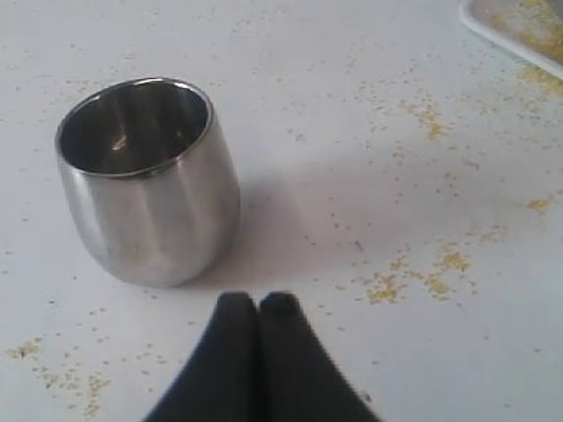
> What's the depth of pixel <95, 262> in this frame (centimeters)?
33.7
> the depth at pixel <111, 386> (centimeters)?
28.8
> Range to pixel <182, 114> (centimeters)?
30.8
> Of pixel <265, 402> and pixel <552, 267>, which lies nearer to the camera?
pixel <265, 402>
